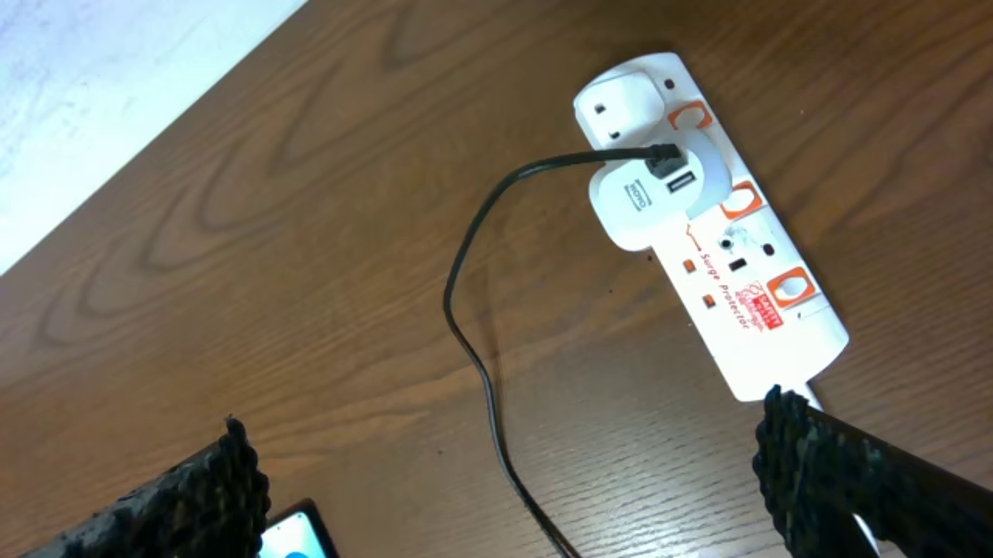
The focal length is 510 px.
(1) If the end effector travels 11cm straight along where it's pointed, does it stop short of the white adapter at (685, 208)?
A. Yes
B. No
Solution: A
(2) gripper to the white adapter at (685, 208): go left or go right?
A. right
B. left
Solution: A
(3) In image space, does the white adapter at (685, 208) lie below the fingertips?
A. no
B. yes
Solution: A
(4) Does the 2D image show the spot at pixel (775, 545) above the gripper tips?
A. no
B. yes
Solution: A
